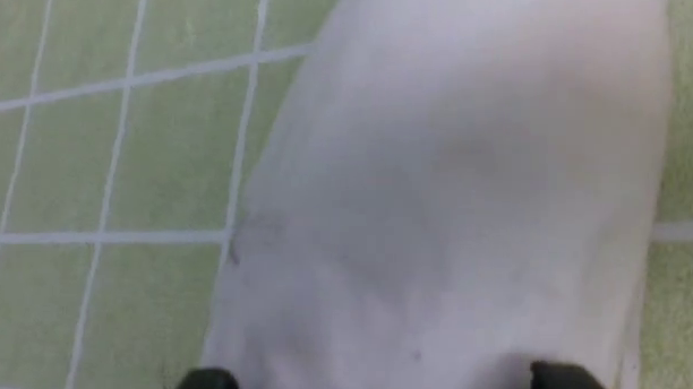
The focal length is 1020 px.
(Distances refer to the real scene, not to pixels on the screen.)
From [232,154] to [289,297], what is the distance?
0.385 feet

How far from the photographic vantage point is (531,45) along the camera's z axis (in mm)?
129

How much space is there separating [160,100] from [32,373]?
0.253 ft

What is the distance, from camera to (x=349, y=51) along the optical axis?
13.4 cm

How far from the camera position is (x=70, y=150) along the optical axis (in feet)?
0.910

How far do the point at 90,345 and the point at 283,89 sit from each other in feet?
0.264

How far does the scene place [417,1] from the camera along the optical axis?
134 mm

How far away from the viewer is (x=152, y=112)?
257 millimetres

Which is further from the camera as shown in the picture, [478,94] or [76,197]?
[76,197]

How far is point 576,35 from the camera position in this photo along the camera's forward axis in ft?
0.430

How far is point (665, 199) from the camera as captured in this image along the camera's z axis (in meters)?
0.156

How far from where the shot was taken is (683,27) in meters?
0.161

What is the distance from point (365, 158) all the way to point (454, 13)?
2.4 centimetres

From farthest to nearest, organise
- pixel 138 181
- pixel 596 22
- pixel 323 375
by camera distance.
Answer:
pixel 138 181, pixel 596 22, pixel 323 375

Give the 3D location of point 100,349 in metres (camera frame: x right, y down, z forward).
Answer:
(-0.059, 0.037, 0.246)

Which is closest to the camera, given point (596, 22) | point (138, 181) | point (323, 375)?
point (323, 375)

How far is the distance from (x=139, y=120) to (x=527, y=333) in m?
0.164

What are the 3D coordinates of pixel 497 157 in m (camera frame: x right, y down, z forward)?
(0.018, -0.004, 0.124)

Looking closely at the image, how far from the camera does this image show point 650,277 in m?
0.156

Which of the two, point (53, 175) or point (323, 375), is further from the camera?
point (53, 175)

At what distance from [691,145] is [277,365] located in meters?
0.078

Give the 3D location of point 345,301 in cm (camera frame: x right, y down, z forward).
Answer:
(0.0, 1.2, 11.6)

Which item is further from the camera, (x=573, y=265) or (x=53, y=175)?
(x=53, y=175)
